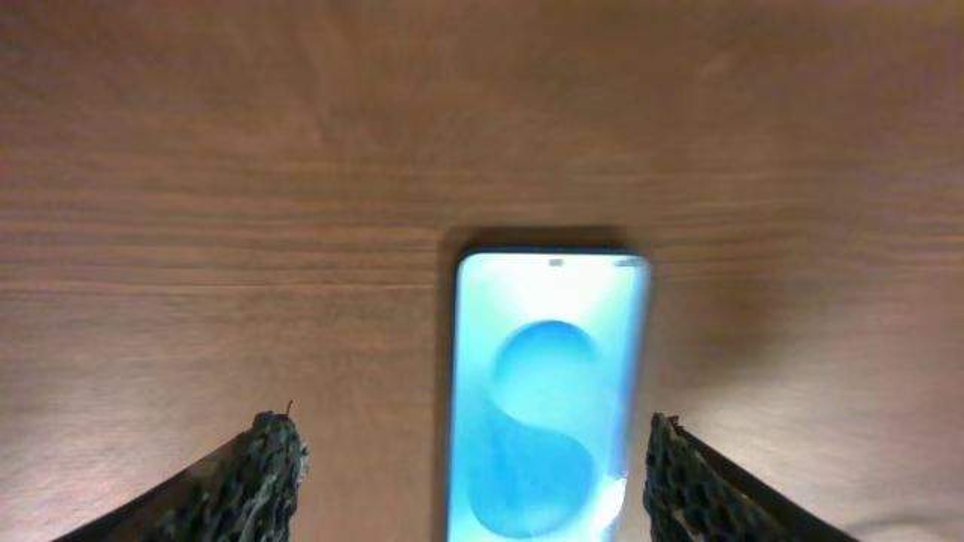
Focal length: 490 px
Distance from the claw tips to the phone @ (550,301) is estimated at 8.1 centimeters.
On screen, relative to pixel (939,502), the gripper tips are higher.
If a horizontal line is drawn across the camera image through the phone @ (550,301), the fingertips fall below it.
